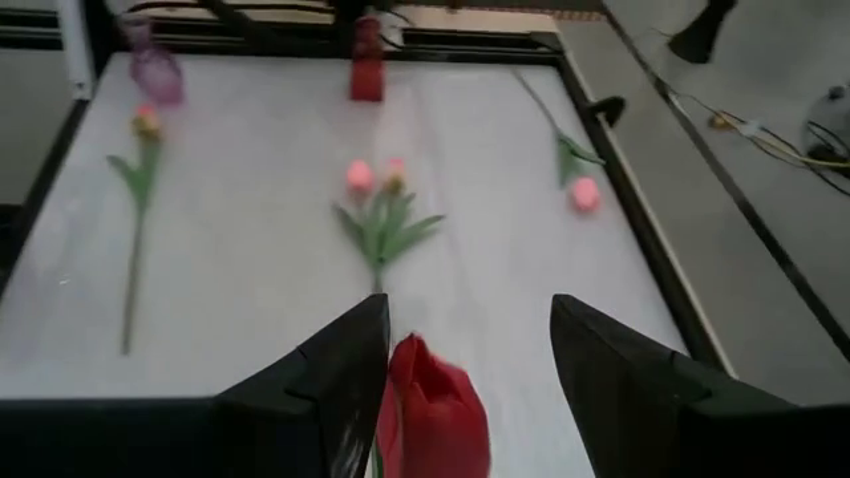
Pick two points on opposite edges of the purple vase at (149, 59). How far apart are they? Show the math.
True size ≈ 5.7 cm
Edges: (130, 72), (165, 50)
Apparent size = √((165 - 130)² + (72 - 50)²) = 41 px
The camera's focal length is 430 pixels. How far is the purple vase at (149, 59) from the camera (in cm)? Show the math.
Distance from the camera = focal length × true size / apparent size = 430 × 5.7 / 41 = 59.8 cm
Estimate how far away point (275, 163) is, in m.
0.569
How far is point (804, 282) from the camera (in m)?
1.755
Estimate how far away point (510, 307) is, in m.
0.493
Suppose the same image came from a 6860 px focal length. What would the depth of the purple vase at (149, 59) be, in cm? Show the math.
Distance from the camera = focal length × true size / apparent size = 6860 × 5.7 / 41 = 953.7 cm
